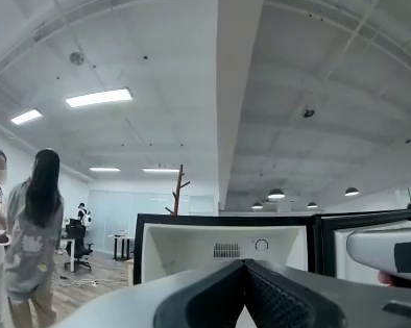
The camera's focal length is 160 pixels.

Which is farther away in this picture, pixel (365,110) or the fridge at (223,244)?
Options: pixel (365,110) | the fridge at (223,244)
pixel (365,110)
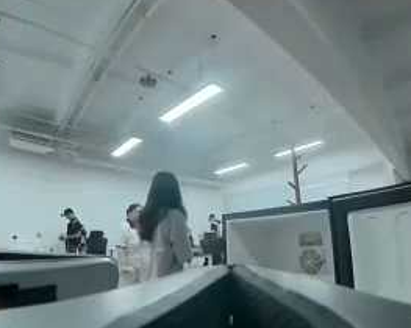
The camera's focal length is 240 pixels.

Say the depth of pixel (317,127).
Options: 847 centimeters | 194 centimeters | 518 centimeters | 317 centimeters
518 centimeters
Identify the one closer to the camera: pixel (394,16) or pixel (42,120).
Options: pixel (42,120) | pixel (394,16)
pixel (394,16)
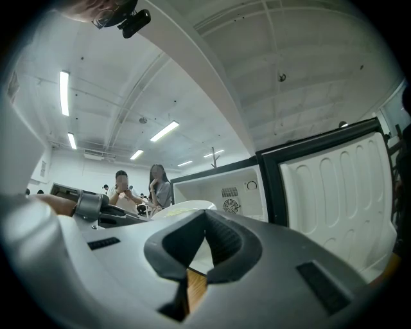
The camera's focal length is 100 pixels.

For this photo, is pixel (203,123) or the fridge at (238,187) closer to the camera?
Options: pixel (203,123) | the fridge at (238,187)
the fridge at (238,187)
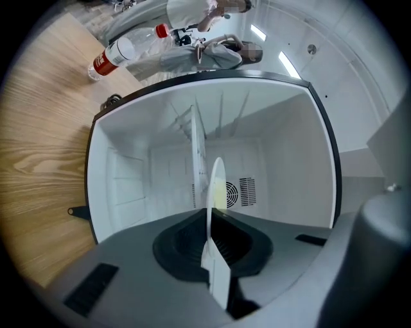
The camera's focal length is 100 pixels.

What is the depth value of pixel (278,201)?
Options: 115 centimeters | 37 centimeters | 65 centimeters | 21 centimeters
21 centimeters
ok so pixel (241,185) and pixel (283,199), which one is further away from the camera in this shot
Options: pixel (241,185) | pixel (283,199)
pixel (241,185)
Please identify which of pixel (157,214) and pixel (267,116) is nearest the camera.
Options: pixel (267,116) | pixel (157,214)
pixel (267,116)
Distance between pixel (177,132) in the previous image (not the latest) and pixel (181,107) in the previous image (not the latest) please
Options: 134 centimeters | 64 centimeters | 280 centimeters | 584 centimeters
134 centimeters
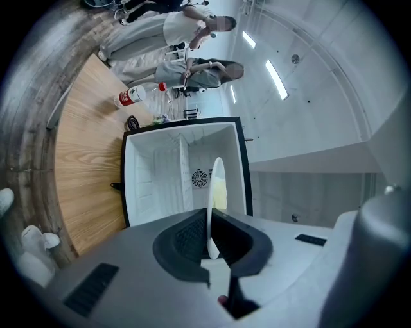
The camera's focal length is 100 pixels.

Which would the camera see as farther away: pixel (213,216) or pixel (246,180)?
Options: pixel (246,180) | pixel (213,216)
pixel (246,180)
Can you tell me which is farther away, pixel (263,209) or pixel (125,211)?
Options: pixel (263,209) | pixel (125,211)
pixel (263,209)
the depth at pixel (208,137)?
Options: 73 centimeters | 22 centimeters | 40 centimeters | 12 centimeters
40 centimeters
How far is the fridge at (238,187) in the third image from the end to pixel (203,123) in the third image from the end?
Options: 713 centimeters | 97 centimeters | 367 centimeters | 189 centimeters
367 centimeters
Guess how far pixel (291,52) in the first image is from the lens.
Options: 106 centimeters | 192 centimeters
192 centimeters
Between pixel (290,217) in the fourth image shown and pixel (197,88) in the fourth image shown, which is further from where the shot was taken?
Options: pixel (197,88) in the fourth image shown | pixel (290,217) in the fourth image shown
pixel (290,217) in the fourth image shown
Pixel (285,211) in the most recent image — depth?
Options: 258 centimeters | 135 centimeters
258 centimeters
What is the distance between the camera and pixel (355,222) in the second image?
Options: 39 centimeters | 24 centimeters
39 centimeters
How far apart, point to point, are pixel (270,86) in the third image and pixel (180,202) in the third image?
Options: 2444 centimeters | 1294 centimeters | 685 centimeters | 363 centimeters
363 centimeters
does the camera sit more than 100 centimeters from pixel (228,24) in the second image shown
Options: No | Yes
Yes
